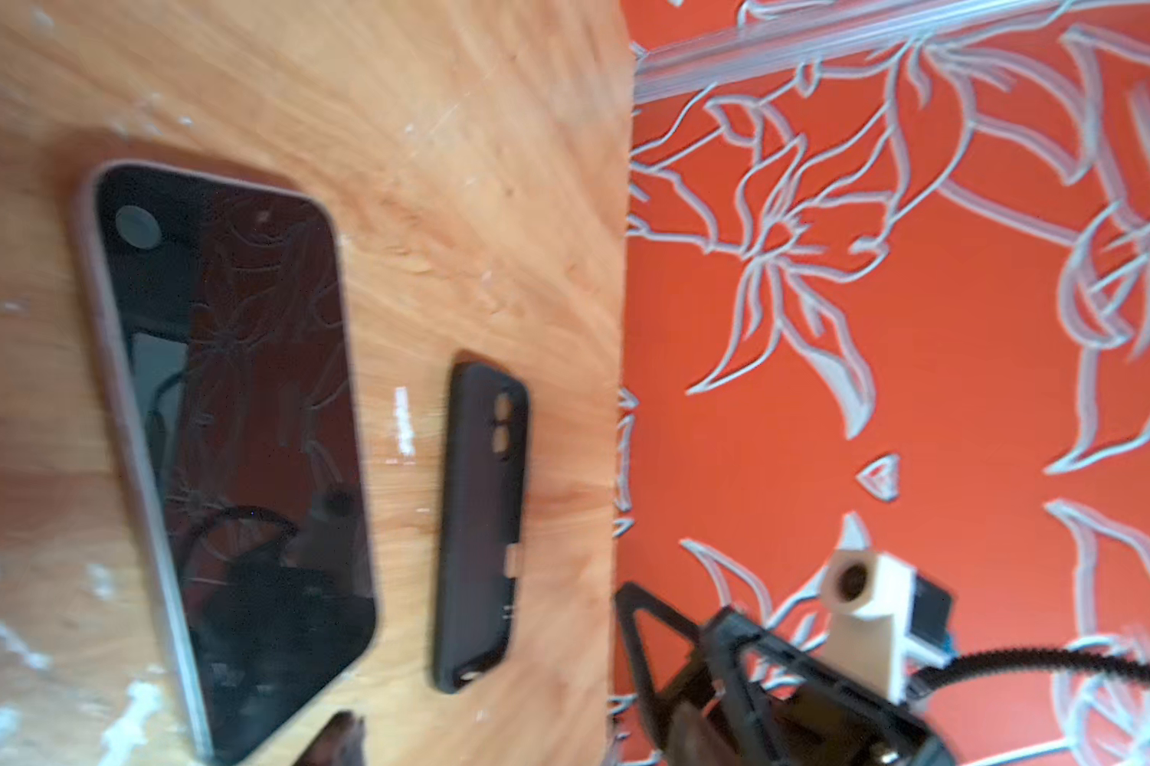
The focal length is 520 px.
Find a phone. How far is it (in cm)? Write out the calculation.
Position in the image: (207, 253)
Edge pixels: (196, 173), (286, 721)
Size in the image = √((286 - 196)² + (721 - 173)²) = 555 px
Actual size ≈ 14.5 cm
Depth = focal length · actual size / size in the image = 520 · 14.5 / 555 = 13.6 cm
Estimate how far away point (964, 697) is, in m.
0.486
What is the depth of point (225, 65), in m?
0.141
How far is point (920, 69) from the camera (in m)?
0.523
